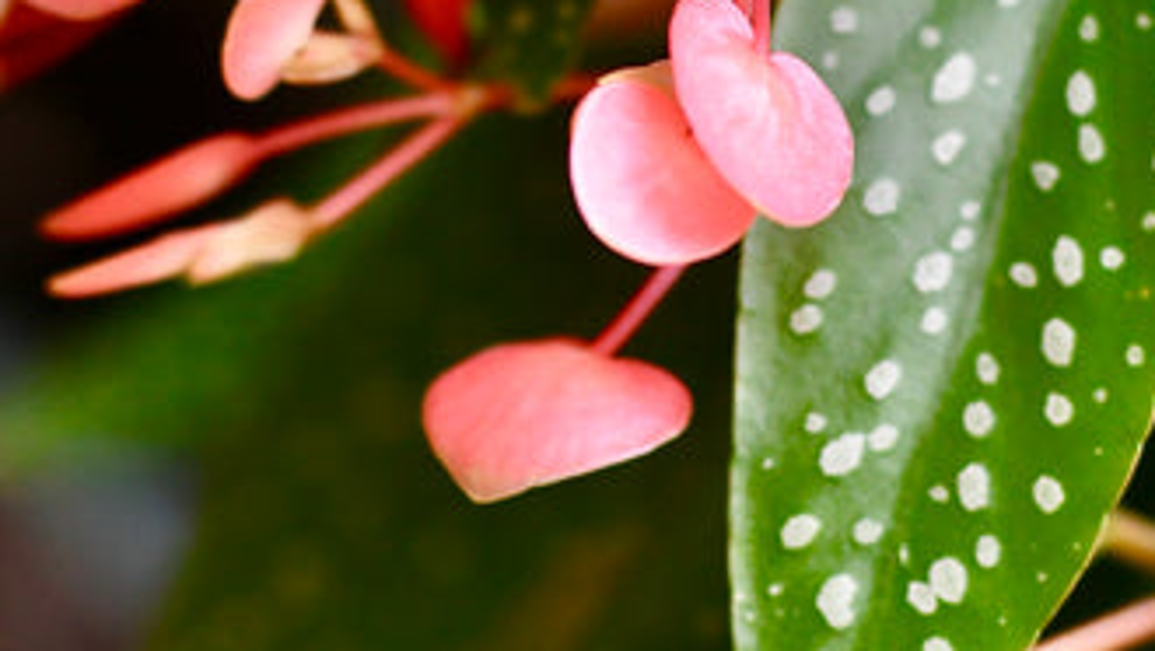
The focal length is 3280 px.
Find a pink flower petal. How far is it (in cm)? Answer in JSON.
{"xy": [547, 414], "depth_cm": 26.9}
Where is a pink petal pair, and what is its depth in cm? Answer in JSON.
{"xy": [708, 141], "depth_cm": 25.1}
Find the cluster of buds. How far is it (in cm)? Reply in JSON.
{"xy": [624, 127], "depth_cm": 25.8}
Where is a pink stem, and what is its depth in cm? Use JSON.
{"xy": [1114, 635], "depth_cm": 29.3}
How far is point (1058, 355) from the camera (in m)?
0.273
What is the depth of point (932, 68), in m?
0.280
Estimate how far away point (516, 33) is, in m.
0.314
